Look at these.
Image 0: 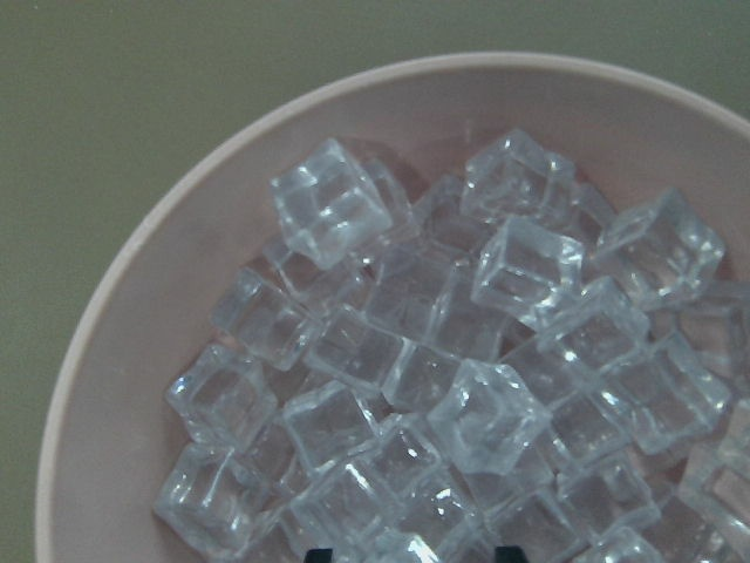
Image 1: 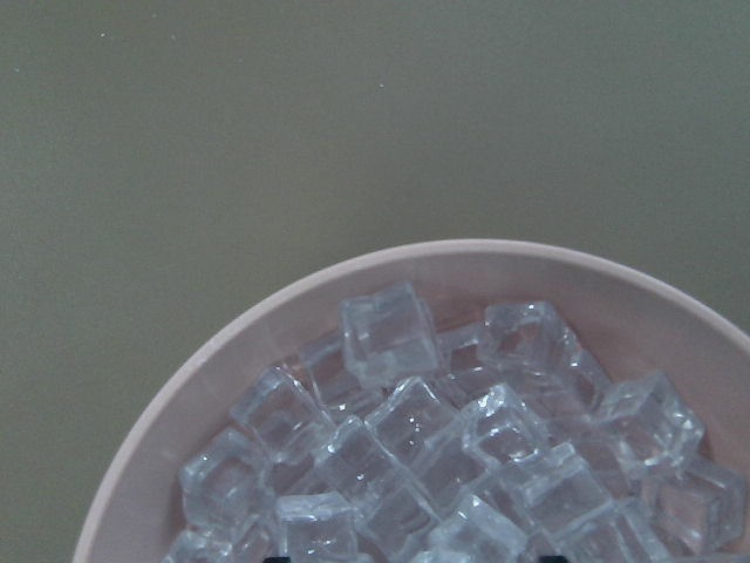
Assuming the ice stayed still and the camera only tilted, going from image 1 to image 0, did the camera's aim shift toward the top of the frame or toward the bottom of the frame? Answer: Toward the bottom of the frame.
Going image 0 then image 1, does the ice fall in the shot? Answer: Yes.
